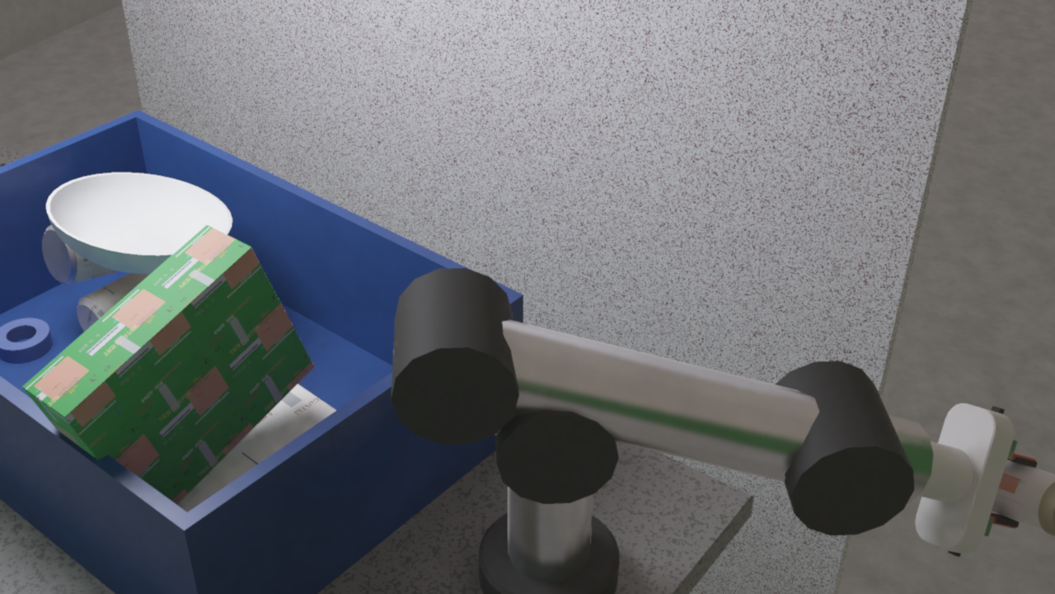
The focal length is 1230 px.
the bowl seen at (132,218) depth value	136cm
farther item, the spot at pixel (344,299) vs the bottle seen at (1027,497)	the spot at pixel (344,299)
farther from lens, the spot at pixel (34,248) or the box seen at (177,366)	the spot at pixel (34,248)
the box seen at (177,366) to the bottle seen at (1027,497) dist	72cm
